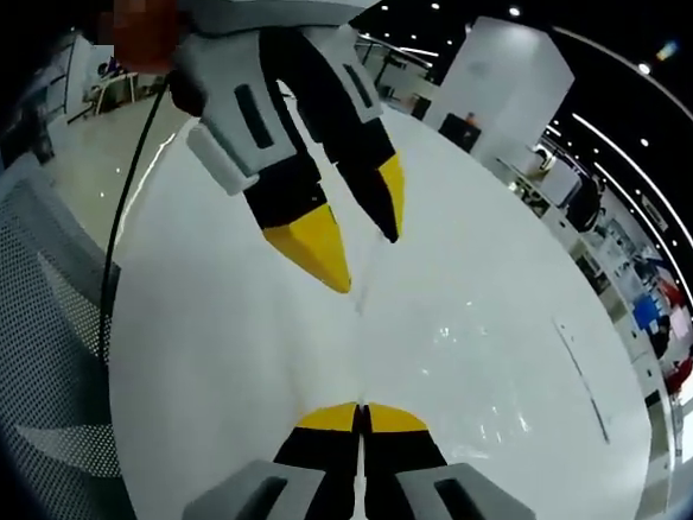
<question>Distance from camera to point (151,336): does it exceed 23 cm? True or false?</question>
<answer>False.</answer>
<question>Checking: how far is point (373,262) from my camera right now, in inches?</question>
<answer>~10.6 in.</answer>
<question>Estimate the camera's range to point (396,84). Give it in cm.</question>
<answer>~433.3 cm.</answer>
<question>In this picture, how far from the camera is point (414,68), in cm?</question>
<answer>~388.4 cm.</answer>
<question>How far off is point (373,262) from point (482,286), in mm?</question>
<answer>~168 mm.</answer>
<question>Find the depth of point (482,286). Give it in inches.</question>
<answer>~12.2 in.</answer>
